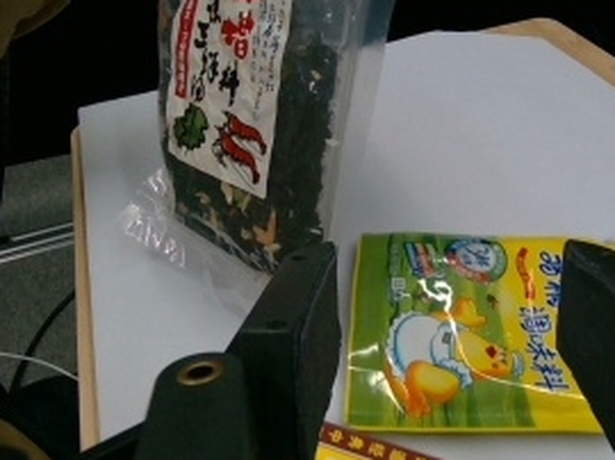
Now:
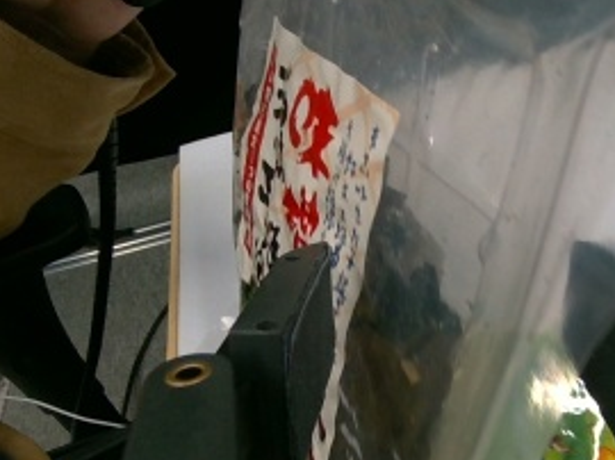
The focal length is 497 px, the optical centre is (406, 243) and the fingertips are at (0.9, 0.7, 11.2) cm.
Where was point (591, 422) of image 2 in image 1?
[449, 280]
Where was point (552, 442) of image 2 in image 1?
[421, 297]
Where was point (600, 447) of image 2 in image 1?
[456, 296]
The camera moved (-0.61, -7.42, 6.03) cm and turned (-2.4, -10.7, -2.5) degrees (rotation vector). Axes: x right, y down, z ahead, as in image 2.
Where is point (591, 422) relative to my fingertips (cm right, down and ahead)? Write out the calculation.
In image 1: (449, 280)
Lens distortion: small
Without the rotation = (449, 280) rotated by (2.4, 10.7, 2.5) degrees = (544, 264)
Parallax in y = 264 - 422 = -158 px
Pixels from centre = 264 - 243 = 21 px
Depth = (focal length * move down - pixels from centre * move ahead) / parallax = (497 * (-7.42) - 21 * 6.03) / (-158) = (-3687.74 - 126.63) / (-158) = -3814.37 / (-158) = 24.1 cm
Right of the camera = (x - centre x) * depth / focal length = (591 - 406) * 24.1 / 497 = 9.0 cm
Down from the camera = (y - centre y) * depth / focal length = (422 - 243) * 24.1 / 497 = 8.7 cm
From the fingertips = (right, down, depth) - fingertips = (9.0, 8.7, 24.1) - (0.9, 0.7, 11.2) = (8.1, 8.0, 12.9) cm
Would closing now pinch that exact spot? no
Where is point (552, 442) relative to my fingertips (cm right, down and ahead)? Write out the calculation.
In image 1: (421, 297)
Lens distortion: small
Without the rotation = (421, 297) rotated by (2.4, 10.7, 2.5) degrees = (513, 280)
Parallax in y = 280 - 442 = -162 px
Pixels from centre = 280 - 243 = 37 px
Depth = (focal length * move down - pixels from centre * move ahead) / parallax = (497 * (-7.42) - 37 * 6.03) / (-162) = (-3687.74 - 223.11) / (-162) = -3910.85 / (-162) = 24.1 cm
Right of the camera = (x - centre x) * depth / focal length = (552 - 406) * 24.1 / 497 = 7.1 cm
Down from the camera = (y - centre y) * depth / focal length = (442 - 243) * 24.1 / 497 = 9.6 cm
From the fingertips = (right, down, depth) - fingertips = (7.1, 9.6, 24.1) - (0.9, 0.7, 11.2) = (6.2, 8.9, 12.9) cm
Would closing now pinch that exact spot? no
